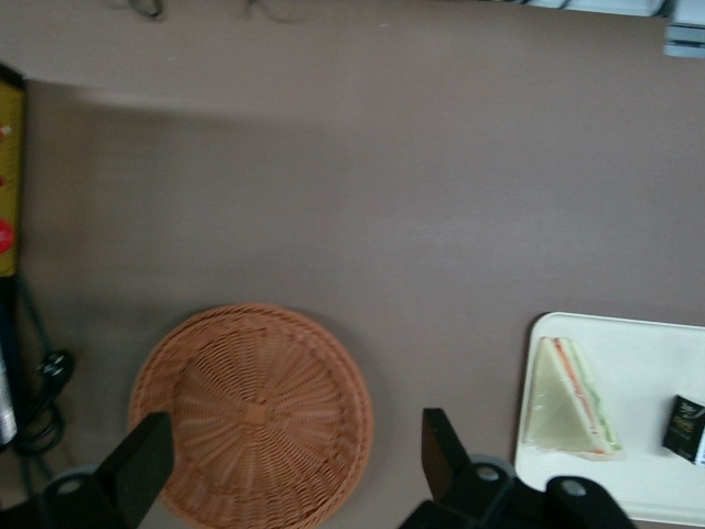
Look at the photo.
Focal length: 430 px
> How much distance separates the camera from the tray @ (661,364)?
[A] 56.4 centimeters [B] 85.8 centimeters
[A]
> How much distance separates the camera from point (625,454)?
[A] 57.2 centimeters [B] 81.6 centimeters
[A]
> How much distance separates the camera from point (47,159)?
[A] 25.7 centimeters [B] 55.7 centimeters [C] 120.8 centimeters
[B]
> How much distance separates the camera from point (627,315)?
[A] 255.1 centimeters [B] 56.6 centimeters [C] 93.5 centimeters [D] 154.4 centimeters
[B]
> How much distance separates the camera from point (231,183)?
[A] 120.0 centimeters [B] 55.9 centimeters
[B]
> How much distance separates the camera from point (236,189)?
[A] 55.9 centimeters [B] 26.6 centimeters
[A]
